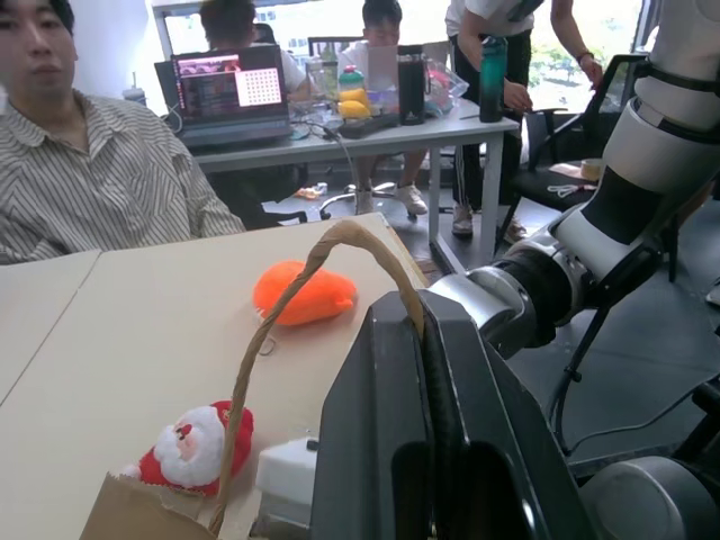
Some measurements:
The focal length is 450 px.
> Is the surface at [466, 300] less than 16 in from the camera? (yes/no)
yes
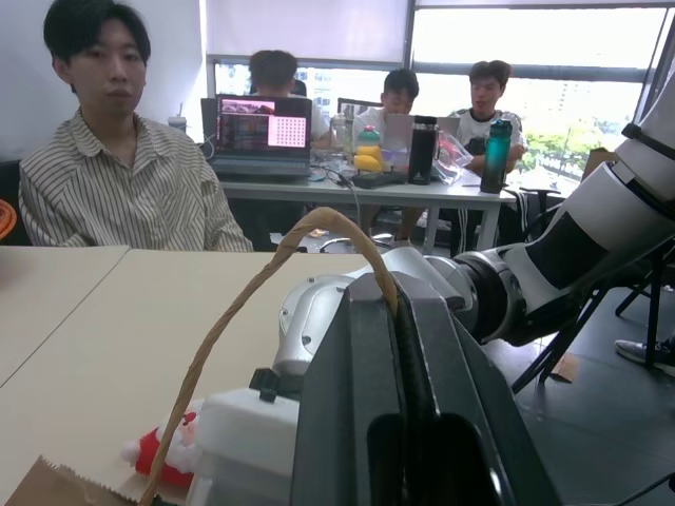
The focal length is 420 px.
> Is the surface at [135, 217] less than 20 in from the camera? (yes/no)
no
